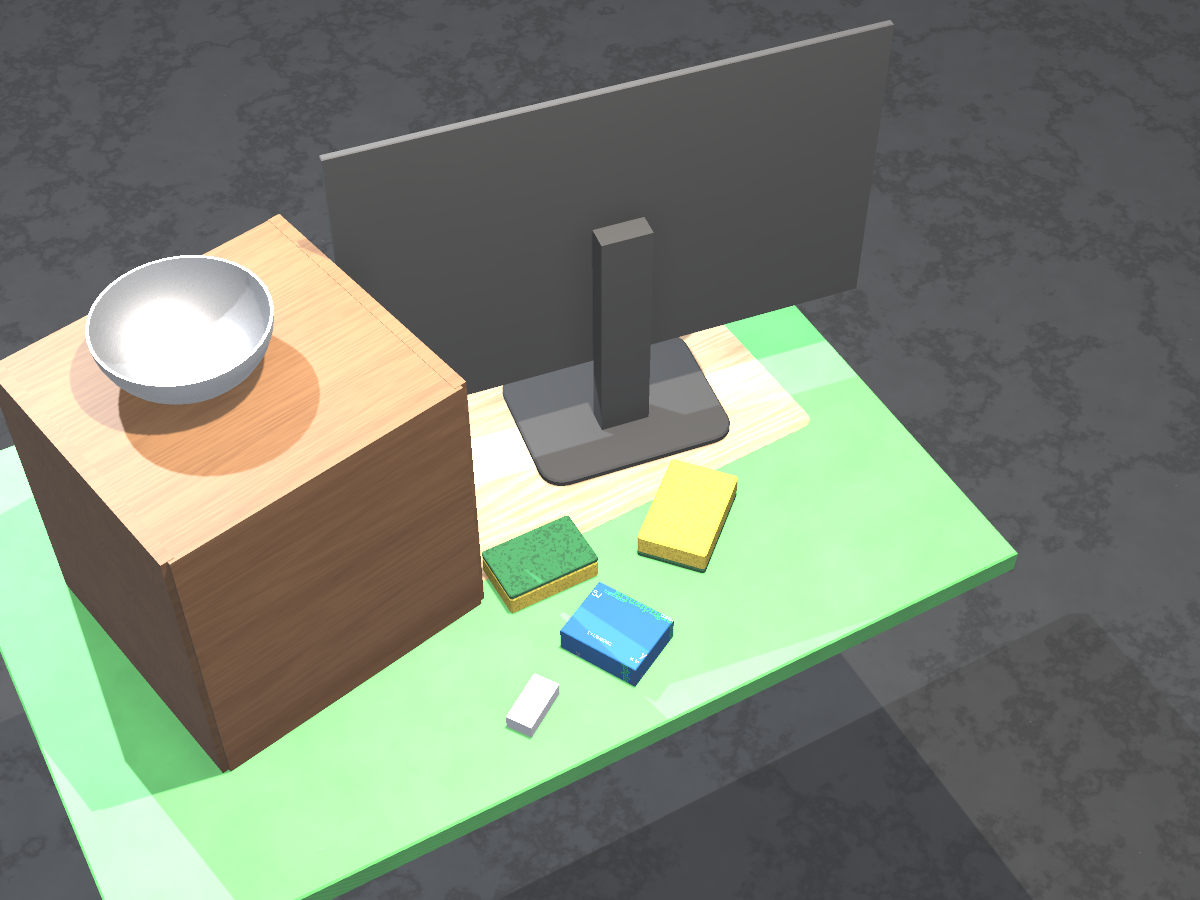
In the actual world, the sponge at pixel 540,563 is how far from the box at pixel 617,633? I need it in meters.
0.12 m
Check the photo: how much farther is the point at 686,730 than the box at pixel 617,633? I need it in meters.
1.02 m
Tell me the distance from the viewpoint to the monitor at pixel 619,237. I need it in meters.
1.78 m
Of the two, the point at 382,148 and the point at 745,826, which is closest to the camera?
the point at 382,148
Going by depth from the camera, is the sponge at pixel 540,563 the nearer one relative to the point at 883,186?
yes
